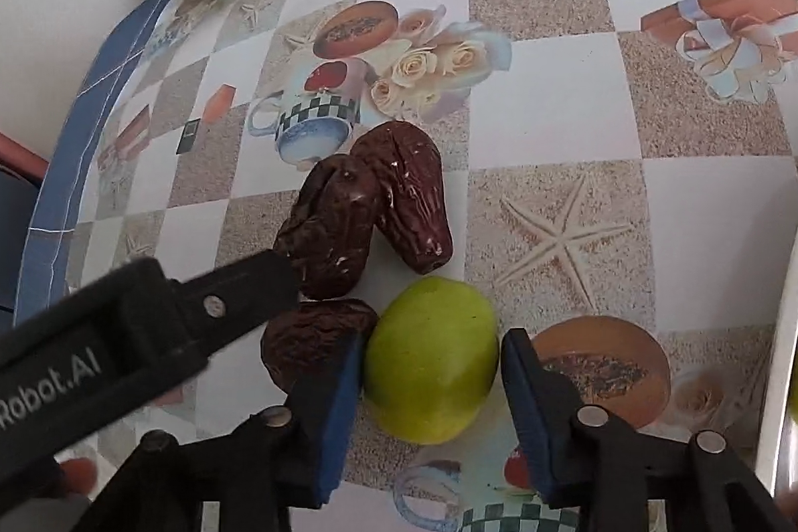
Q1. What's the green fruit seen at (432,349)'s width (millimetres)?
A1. about 36 mm

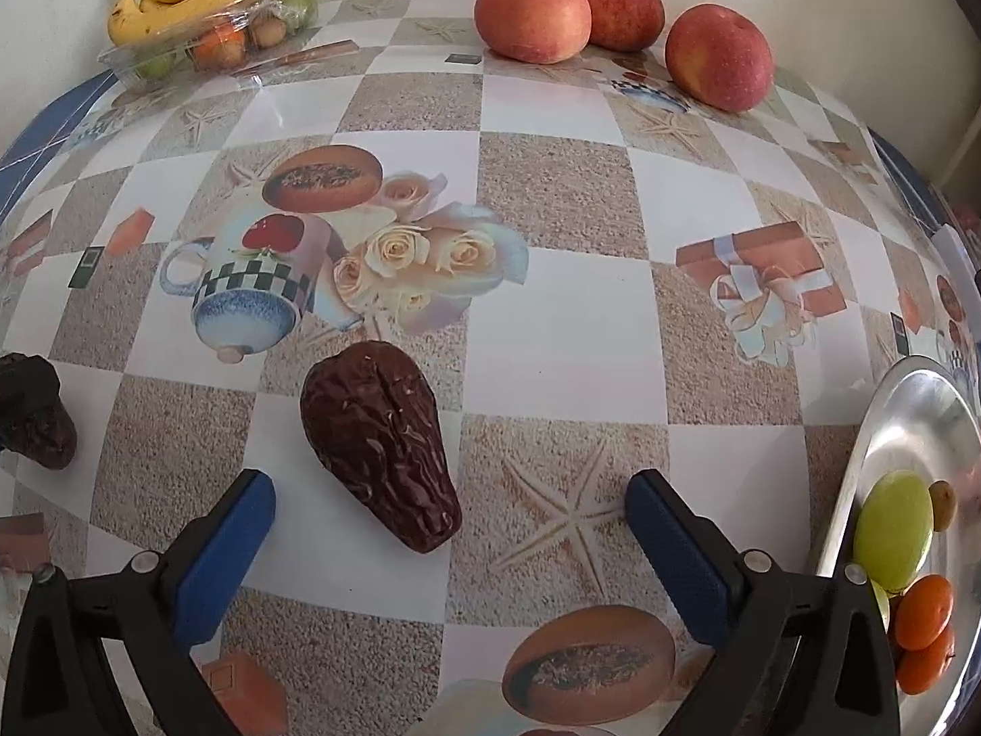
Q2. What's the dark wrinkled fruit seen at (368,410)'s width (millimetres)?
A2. about 27 mm

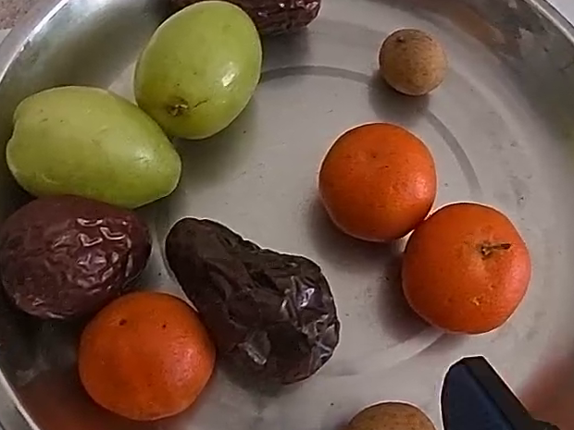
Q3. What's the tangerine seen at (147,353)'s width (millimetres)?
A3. about 34 mm

